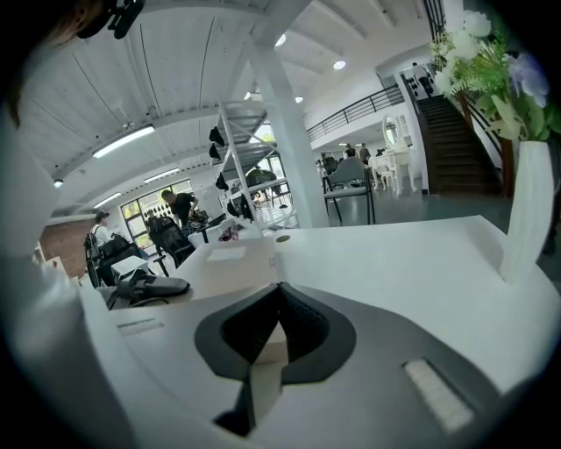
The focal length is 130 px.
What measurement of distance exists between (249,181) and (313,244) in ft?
5.184

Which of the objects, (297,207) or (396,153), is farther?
(396,153)

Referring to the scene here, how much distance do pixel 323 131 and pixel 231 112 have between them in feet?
22.287

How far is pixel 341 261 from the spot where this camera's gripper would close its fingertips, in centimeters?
23.8

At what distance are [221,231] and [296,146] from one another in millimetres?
1572

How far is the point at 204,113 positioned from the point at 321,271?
10.030ft

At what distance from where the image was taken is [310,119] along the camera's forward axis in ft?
20.657

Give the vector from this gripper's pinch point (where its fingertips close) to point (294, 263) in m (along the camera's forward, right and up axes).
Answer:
(0.236, 0.043, -0.060)

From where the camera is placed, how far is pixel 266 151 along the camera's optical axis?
5.146 feet

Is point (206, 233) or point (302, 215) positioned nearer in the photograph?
point (302, 215)

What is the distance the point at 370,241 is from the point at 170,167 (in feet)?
17.519

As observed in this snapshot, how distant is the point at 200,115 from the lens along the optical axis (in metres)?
1.843

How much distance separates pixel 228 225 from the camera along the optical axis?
220.0 cm

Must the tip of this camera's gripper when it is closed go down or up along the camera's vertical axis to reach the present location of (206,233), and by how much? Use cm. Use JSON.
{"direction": "down", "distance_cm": 13.3}

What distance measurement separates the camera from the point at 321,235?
1.476 feet

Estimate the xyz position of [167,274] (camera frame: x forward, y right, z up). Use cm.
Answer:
(112.4, -122.5, -57.7)

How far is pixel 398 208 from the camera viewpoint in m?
1.564

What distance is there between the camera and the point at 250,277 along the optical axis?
225 mm

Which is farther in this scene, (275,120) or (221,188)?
(221,188)

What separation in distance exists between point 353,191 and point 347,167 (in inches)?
14.65

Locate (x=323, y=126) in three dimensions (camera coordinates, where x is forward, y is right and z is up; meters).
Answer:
(6.005, 2.208, 4.973)

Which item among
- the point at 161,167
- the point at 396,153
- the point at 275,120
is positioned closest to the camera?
the point at 275,120

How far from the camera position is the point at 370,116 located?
406.8cm

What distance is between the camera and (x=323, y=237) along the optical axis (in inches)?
17.10

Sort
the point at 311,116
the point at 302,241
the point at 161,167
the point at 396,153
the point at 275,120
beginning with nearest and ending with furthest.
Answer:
the point at 302,241 → the point at 275,120 → the point at 396,153 → the point at 161,167 → the point at 311,116

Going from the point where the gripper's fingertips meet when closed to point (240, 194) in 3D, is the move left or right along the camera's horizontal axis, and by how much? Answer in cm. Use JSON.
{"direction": "left", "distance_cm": 39.9}

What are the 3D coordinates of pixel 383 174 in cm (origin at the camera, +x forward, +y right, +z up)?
(235.8, 219.2, 98.3)
